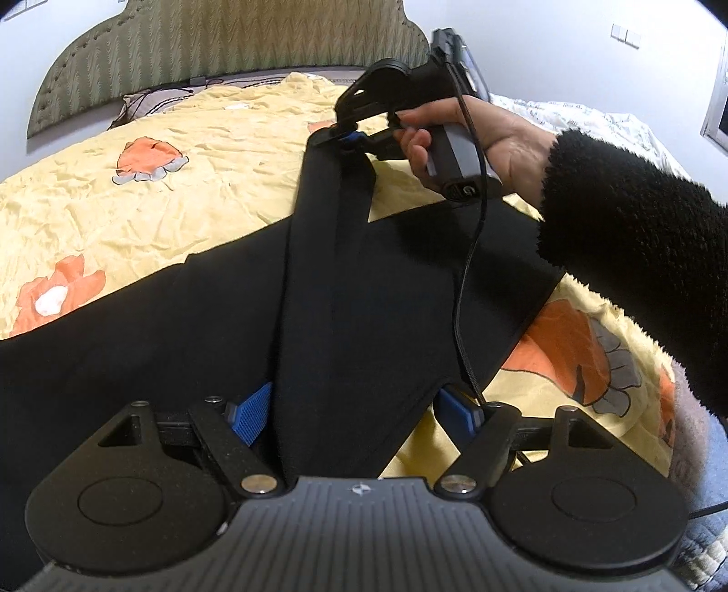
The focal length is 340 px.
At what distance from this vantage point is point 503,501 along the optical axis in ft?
0.18

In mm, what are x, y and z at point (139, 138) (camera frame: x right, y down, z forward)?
(-362, -273, 422)

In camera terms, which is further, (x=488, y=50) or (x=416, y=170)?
(x=488, y=50)

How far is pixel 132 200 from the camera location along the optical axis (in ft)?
0.91

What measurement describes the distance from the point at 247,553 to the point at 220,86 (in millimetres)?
906

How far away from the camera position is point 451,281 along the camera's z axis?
0.785ft

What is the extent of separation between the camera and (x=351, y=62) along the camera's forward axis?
4.656 feet

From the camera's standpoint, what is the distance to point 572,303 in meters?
0.25

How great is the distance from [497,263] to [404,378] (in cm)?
15.0

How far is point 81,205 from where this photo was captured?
0.877ft

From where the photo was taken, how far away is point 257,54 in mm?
1076

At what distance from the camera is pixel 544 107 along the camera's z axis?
2.937 ft

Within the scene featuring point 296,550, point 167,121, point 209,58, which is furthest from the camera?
point 209,58

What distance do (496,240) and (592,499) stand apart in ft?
0.92

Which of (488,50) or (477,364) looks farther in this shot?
(488,50)

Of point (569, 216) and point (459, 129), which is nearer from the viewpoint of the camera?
point (569, 216)

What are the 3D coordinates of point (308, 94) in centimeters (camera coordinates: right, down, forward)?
(-13.1, -52.9, 73.2)

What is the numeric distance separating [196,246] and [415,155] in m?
0.18

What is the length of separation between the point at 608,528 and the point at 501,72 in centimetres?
227.0

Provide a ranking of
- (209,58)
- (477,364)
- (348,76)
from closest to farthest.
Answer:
(477,364) < (209,58) < (348,76)

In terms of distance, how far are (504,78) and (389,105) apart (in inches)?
77.30

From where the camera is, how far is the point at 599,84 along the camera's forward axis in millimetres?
1218

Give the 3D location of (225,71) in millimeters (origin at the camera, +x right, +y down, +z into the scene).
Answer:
(-535, -923, 1035)
